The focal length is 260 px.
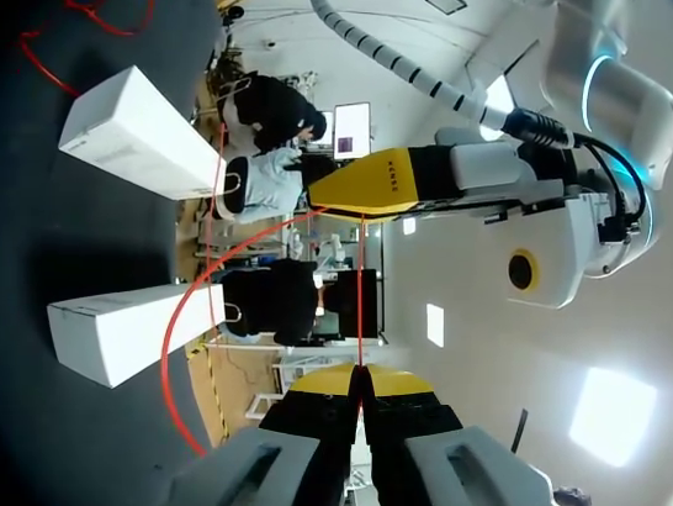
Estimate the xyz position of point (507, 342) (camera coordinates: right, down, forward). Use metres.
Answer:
(1.539, 0.830, 1.901)

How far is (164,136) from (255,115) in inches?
59.95

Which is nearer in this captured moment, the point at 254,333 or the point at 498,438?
the point at 254,333

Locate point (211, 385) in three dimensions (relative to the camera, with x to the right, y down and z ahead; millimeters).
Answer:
(-1097, 1120, 1836)

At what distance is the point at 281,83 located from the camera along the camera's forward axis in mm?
1472

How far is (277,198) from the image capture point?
1312 millimetres

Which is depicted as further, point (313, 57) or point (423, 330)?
point (423, 330)

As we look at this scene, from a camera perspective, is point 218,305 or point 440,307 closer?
point 218,305

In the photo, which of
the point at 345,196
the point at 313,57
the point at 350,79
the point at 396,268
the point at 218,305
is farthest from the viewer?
the point at 396,268

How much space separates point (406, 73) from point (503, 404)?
275.8 cm

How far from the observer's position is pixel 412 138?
14.439 feet

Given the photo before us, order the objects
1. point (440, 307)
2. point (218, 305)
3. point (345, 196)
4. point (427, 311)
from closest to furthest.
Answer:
point (345, 196)
point (218, 305)
point (440, 307)
point (427, 311)

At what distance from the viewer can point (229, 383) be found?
7.382 ft

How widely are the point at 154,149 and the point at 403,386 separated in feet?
0.97

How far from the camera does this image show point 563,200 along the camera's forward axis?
95 millimetres

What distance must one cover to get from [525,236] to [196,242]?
2.15 m

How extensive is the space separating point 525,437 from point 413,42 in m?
3.97

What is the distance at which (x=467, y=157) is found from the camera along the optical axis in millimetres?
96

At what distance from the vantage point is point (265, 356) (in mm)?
3761

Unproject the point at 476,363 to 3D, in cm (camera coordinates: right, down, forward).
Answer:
(152.6, 124.0, 239.8)

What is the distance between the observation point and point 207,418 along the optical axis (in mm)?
1615

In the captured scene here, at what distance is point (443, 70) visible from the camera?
2419mm

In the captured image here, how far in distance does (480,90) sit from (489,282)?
2.06 meters
